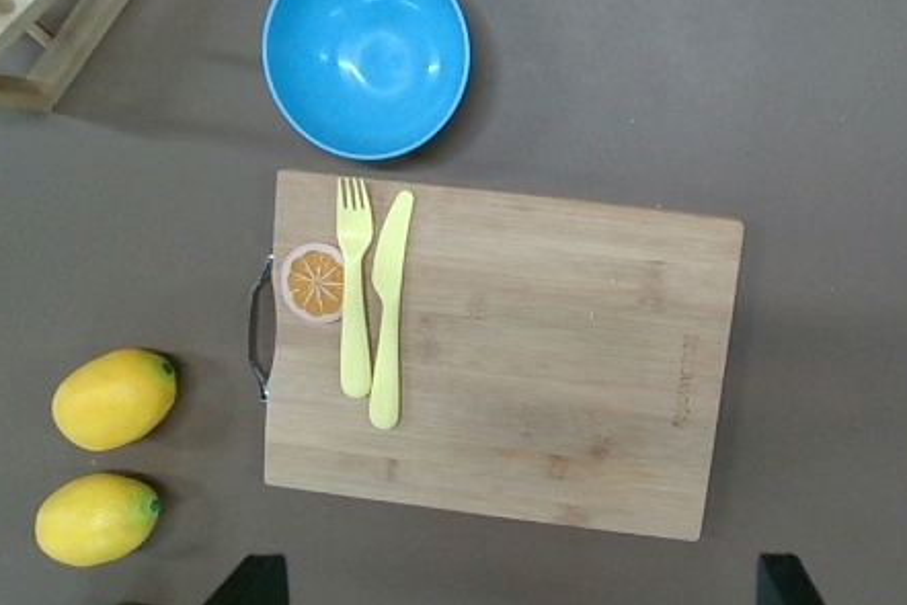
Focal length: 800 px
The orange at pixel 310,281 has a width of 2 in.
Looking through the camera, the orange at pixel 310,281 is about 22 in away.
